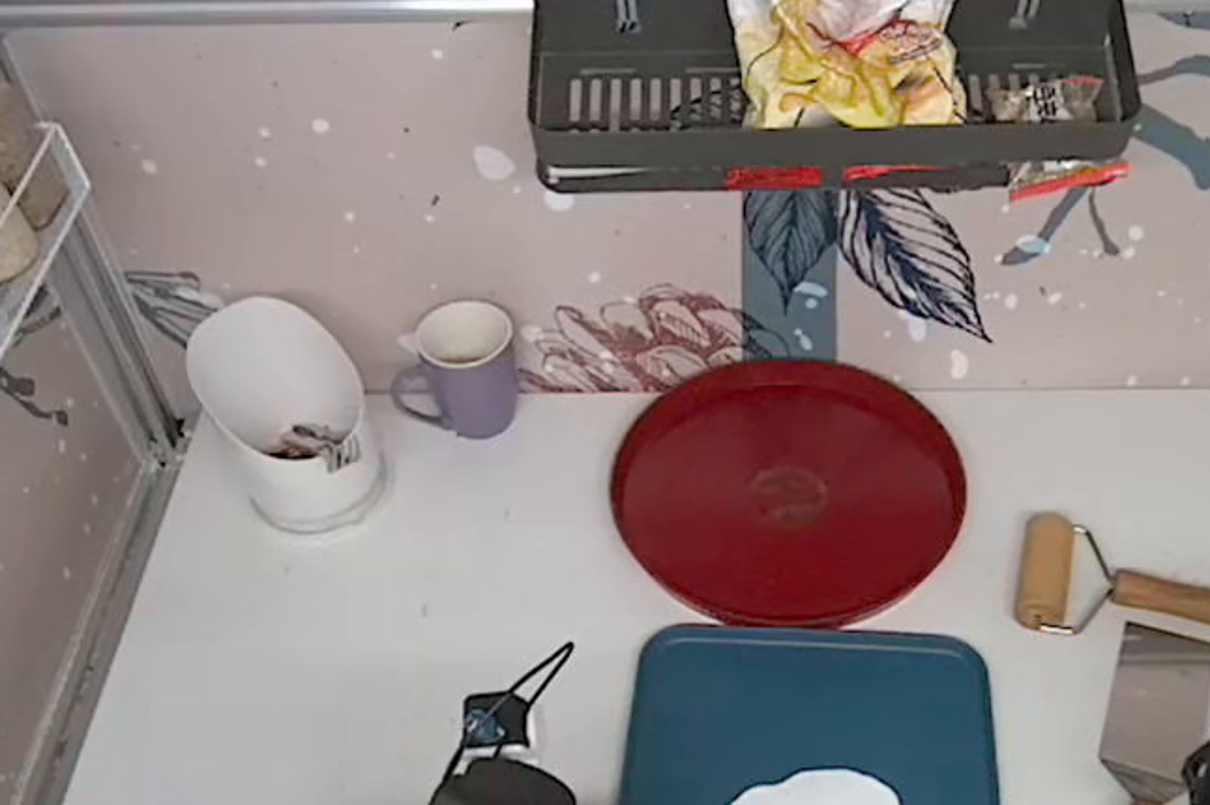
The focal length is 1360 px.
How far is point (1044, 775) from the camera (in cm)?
99.5
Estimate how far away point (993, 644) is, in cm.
108.2
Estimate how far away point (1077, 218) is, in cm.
116.3
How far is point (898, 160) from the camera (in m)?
0.913
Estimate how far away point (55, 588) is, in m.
1.149
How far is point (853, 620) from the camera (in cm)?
108.7
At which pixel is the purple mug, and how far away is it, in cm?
(463, 375), 116.4 cm
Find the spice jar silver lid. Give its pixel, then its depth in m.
(2, 133), 0.869 m
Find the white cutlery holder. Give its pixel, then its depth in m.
(281, 377), 1.099 m
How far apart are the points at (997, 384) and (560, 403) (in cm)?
40.2
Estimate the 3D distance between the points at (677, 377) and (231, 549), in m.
0.417
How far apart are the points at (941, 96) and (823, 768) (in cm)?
47.5
